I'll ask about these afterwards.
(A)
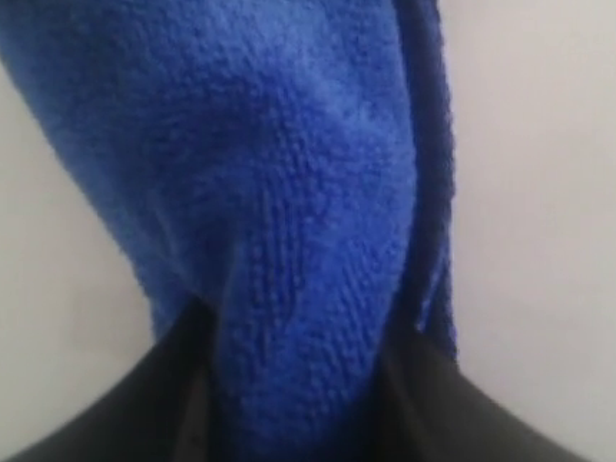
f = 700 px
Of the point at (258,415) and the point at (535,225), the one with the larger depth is the point at (535,225).
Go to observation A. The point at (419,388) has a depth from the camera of 8.9 cm.
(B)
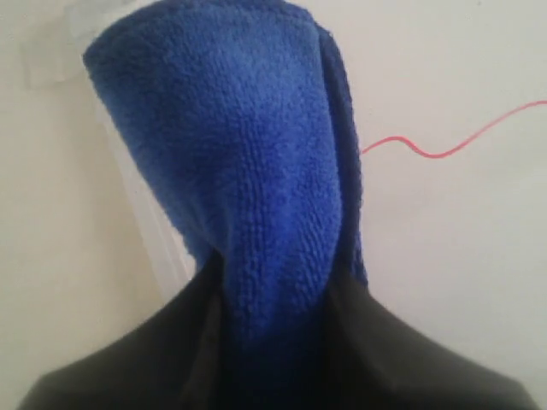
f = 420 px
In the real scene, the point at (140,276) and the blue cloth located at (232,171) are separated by 12.9 cm, point to point.
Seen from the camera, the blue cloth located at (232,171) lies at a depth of 9.9 cm.
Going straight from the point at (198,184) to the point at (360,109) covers 13.5 cm.
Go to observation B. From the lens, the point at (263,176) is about 9.8 cm away.
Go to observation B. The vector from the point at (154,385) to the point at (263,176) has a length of 5.3 cm.
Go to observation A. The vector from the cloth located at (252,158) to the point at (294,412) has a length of 3.5 cm.
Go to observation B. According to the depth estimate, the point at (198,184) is 10.4 cm from the camera.
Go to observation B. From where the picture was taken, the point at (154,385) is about 5.4 cm away.
